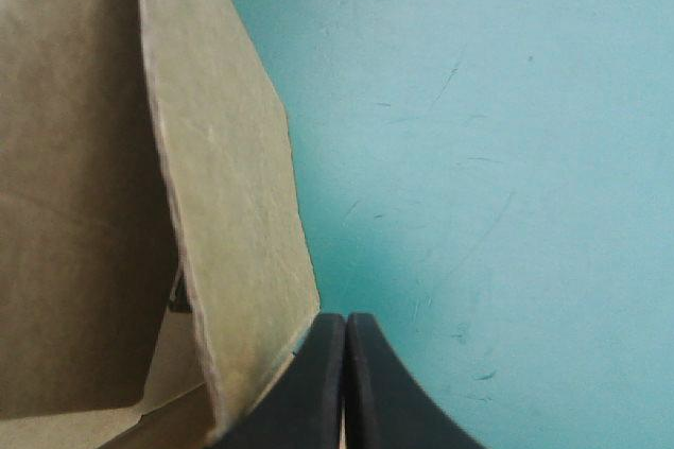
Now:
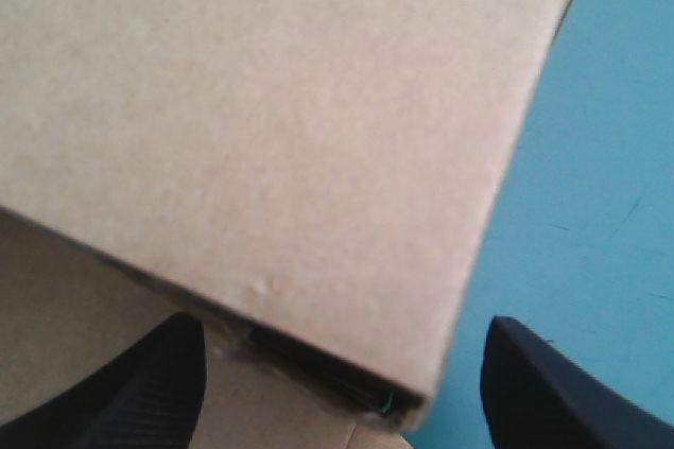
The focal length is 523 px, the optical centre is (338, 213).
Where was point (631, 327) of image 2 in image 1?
[453, 195]
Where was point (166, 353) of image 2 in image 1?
on the gripper
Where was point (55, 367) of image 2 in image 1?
out of view
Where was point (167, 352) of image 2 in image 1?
on the gripper
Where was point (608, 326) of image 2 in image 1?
[432, 197]
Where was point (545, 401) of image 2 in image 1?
on the gripper
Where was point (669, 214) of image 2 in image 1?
[487, 77]
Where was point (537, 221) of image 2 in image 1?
[361, 103]
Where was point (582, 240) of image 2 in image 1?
[405, 116]
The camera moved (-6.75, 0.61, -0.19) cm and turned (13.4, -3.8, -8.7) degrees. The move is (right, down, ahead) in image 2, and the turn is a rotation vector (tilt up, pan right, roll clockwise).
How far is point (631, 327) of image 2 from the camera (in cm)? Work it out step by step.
Same point in image 1: (453, 195)
Lens distortion: small
Without the rotation = (453, 195) rotated by (-13.4, 3.8, 8.7) degrees = (485, 340)
Disparity in x = 485 − 631 = -146 px
Pixels from centre = 485 − 338 = 147 px
Depth = (focal length × move right − pixels from centre × move ahead) ÷ disparity = (523 × (-6.75) − 147 × (-0.19)) ÷ (-146) = (-3530.25 − (-27.93)) ÷ (-146) = -3502.32 ÷ (-146) = 24.0 cm
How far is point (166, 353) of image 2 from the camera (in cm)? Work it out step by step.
Same point in image 1: it moves with the camera, so can't triangulate
Estimated depth ≈ 9.7 cm
